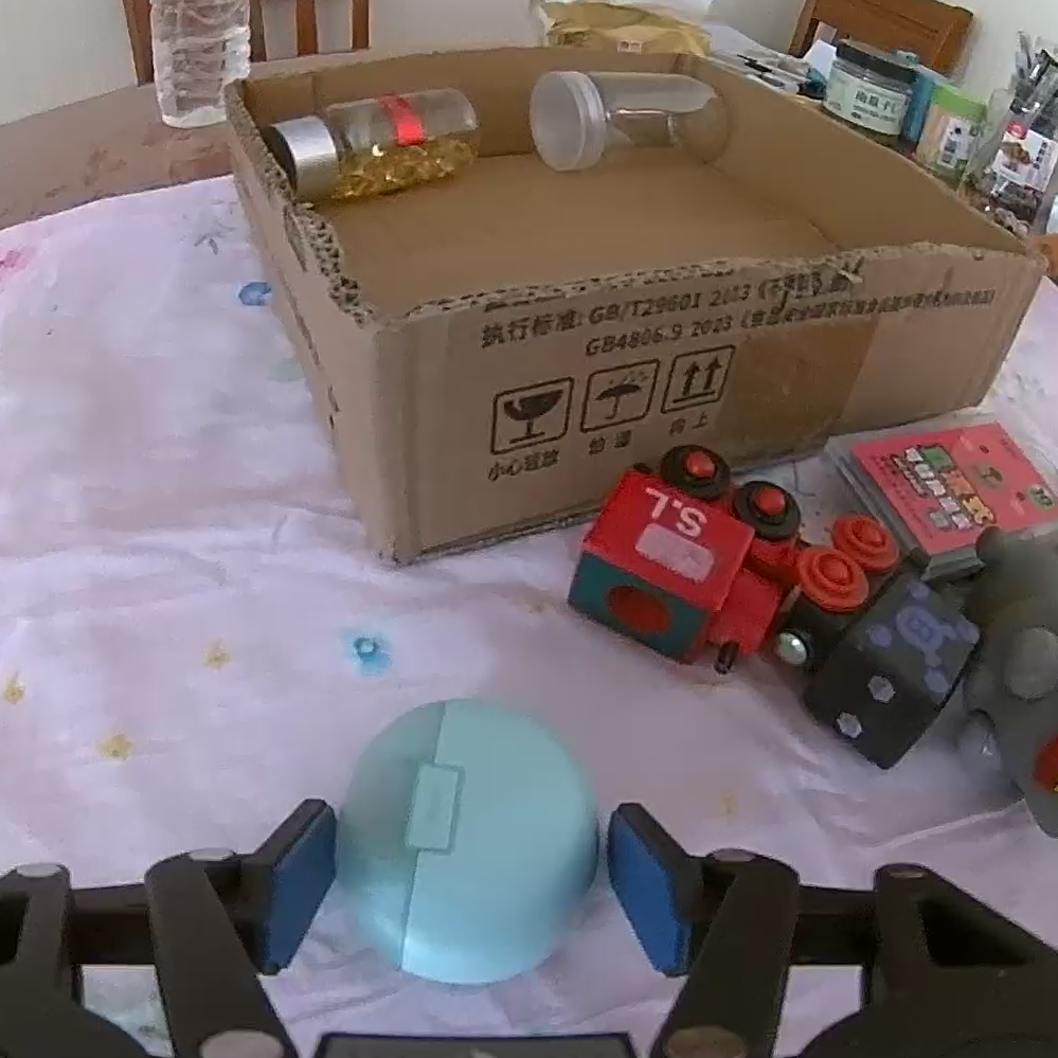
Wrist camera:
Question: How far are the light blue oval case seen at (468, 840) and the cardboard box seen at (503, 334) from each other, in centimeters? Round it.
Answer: Close to 10 cm.

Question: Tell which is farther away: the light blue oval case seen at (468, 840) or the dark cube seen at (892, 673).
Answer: That's the dark cube.

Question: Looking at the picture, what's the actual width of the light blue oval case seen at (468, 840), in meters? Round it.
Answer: 0.05 m

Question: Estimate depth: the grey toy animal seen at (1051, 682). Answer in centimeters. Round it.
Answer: It's 14 cm away.

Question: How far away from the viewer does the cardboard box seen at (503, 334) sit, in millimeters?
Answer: 154 mm or so.

